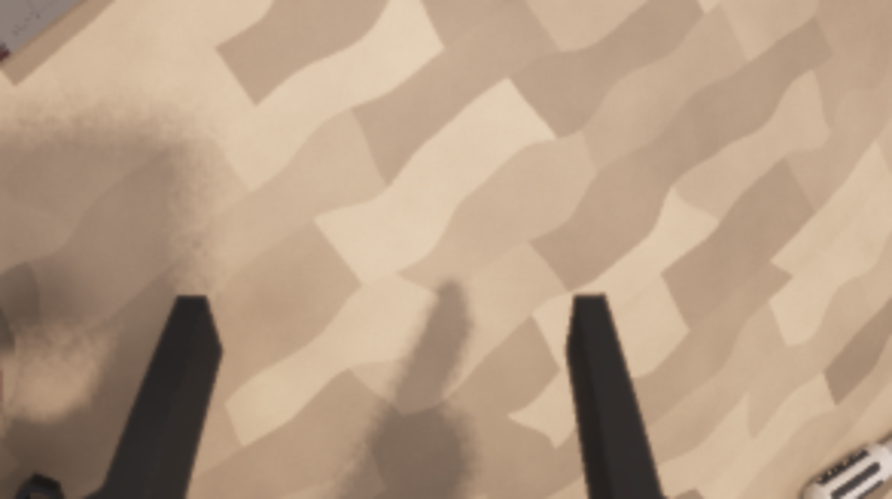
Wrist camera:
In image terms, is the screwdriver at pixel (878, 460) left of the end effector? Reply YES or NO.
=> NO
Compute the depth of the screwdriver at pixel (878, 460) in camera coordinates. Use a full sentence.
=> In this image, the depth of the screwdriver at pixel (878, 460) is roughly 23.8cm.
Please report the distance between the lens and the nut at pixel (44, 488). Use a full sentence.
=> Measured from the camera, the nut at pixel (44, 488) is 17.4cm away.
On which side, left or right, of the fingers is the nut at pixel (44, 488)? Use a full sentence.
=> From the hand's current position, the nut at pixel (44, 488) is to the left.
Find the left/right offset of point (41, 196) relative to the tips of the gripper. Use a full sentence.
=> The lateral shift required before the jaws line up with point (41, 196) is 9.2cm to the left.
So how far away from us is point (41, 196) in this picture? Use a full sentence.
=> Seen from the camera, point (41, 196) lies at a depth of 17.4cm.
